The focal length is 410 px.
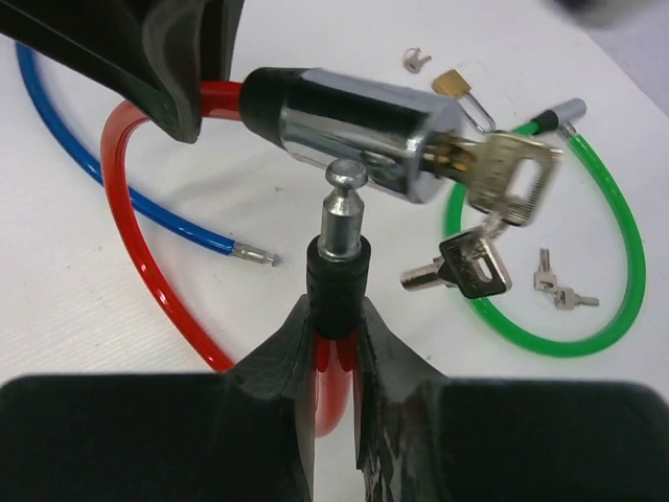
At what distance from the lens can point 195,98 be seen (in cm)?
12.2

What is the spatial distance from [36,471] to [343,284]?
0.08 m

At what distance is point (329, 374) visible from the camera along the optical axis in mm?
132

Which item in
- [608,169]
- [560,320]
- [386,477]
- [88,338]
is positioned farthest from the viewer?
[608,169]

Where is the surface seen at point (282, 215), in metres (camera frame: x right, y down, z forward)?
(-0.043, -0.031, 0.317)

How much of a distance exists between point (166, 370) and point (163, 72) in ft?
0.70

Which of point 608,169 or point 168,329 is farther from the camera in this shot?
point 608,169

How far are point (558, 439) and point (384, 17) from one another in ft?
1.56

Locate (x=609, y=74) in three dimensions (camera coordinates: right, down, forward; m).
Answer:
(0.307, -0.205, 0.458)

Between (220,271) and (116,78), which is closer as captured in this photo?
(116,78)

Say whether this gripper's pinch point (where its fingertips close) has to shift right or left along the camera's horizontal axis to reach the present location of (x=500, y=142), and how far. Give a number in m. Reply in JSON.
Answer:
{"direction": "right", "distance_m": 0.032}

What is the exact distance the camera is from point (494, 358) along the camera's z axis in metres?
0.30

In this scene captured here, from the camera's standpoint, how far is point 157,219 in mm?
289

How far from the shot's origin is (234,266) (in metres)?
0.30

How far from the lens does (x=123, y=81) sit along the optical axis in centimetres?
12.1

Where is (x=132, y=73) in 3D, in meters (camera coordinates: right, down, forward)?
(-0.058, -0.052, 0.115)

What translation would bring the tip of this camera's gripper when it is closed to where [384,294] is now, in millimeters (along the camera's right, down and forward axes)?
(35, 10, 159)

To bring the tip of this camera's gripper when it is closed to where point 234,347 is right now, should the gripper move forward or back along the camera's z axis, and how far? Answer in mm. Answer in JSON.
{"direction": "forward", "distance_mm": 125}

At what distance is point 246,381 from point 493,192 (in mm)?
59

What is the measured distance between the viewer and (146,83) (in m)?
0.11

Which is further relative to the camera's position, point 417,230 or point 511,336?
point 417,230

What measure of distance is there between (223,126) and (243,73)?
0.202 feet

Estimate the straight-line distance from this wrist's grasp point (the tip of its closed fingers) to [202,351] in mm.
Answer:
151

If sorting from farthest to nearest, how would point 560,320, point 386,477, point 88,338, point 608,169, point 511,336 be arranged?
point 608,169 > point 560,320 > point 511,336 > point 88,338 > point 386,477

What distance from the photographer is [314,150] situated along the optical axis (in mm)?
99

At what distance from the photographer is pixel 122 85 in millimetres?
124

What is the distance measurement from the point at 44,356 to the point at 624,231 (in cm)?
46.8
